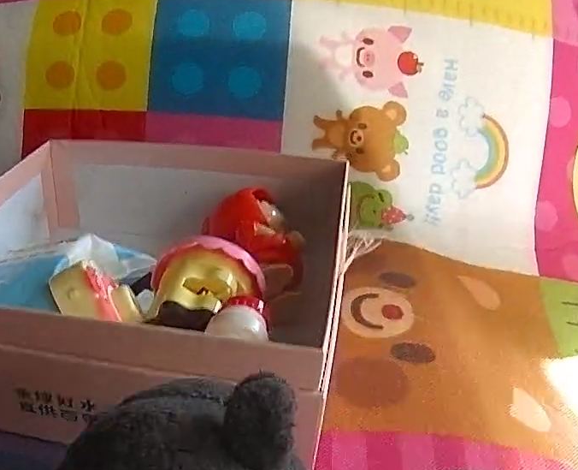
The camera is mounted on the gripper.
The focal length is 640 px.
Would you say the spot at [395, 395] or the spot at [467, 169] is farther from the camera?
1. the spot at [467, 169]
2. the spot at [395, 395]
1.
Give me the range from the camera to the spot at [223, 340].
1. 473mm
2. 216mm
3. 2276mm
4. 1038mm
2.
Say whether the spot at [333, 306] sits closer to the lens than the spot at [510, 270] does.
1. Yes
2. No
1.
In this picture, how far from the camera is the spot at [173, 340]?
1. 218mm
2. 471mm
1.
distance from camera to the spot at [430, 401]?
1. 578mm
2. 293mm
2.
